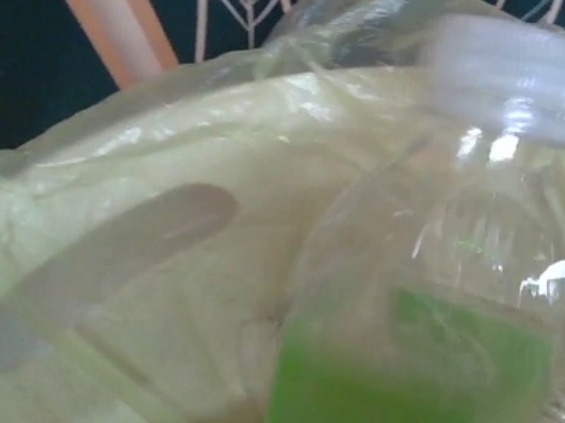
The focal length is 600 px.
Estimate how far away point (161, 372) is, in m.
0.230
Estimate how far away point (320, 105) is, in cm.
16.0
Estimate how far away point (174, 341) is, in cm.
22.5
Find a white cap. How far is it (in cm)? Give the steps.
Location: (503, 76)
Edge pixels: (494, 127), (520, 21)
Apparent size = sqrt((520 - 494)^2 + (127 - 21)^2) = 109 px
Real size: about 2.5 cm
Distance from the camera = focal length * real size / apparent size = 600 * 2.5 / 109 = 13.8 cm
